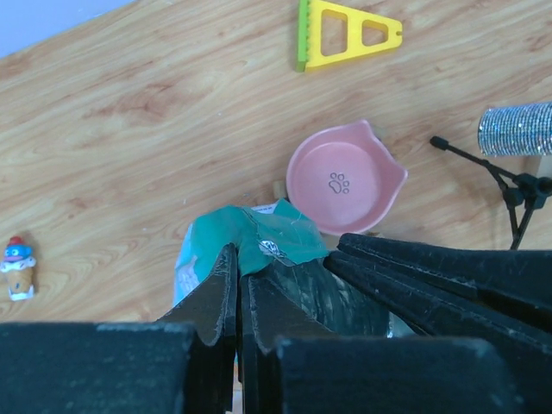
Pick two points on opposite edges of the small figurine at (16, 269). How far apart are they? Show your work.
Real size ≈ 8.1 cm
Opposite edges: (15, 300), (18, 236)
Size in pixels = sqrt((18 - 15)^2 + (300 - 236)^2) = 64 px
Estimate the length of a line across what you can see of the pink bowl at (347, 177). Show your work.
Real size ≈ 12.8 cm
Opposite edges: (309, 137), (377, 222)
Size in pixels = sqrt((377 - 309)^2 + (222 - 137)^2) = 109 px
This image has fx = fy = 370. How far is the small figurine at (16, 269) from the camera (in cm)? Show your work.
Distance from the camera = focal length * real size / size in pixels = 370 * 8.1 / 64 = 46.8 cm
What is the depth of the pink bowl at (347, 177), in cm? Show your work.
Distance from the camera = focal length * real size / size in pixels = 370 * 12.8 / 109 = 43.4 cm
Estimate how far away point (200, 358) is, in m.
0.04
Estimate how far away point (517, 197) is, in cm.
40.7
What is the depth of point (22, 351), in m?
0.03
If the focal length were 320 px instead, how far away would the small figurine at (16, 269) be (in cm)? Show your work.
Distance from the camera = focal length * real size / size in pixels = 320 * 8.1 / 64 = 40.5 cm
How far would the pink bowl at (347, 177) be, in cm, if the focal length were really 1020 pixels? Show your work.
Distance from the camera = focal length * real size / size in pixels = 1020 * 12.8 / 109 = 119.8 cm
